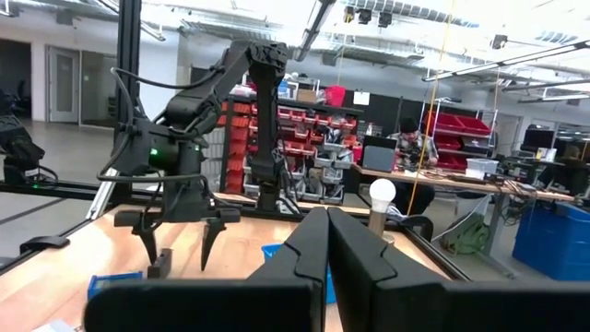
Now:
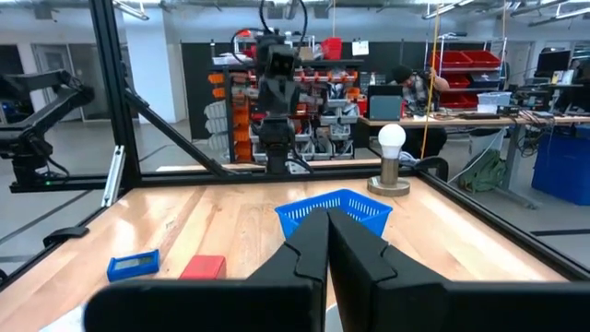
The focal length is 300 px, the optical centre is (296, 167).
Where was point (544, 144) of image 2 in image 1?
[526, 215]
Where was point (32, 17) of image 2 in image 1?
[53, 20]
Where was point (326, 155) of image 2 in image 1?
[316, 196]
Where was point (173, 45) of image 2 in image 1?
[184, 68]
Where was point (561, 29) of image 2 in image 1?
[547, 110]
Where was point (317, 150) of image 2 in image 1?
[307, 190]
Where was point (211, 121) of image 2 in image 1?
[208, 146]
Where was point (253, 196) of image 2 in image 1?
[241, 230]
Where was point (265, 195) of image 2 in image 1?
[252, 230]
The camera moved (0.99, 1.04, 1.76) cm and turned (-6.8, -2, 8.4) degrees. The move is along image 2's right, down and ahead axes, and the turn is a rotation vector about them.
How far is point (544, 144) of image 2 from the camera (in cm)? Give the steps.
Match in image 1: (526, 215)
Lens distortion: small
Without the rotation = (526, 215) rotated by (6.8, 2, -8.4) degrees = (544, 144)
Shift in x = 544 - 544 = 0 px, too small to triangulate
Depth by eye: about 256.9 cm
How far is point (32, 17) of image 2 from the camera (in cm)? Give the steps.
Match in image 1: (53, 20)
Lens distortion: small
Without the rotation = (53, 20) rotated by (6.8, 2, -8.4) degrees = (34, 17)
Shift in x = 34 - 32 = 2 px, too small to triangulate
Depth by eye: about 409.9 cm
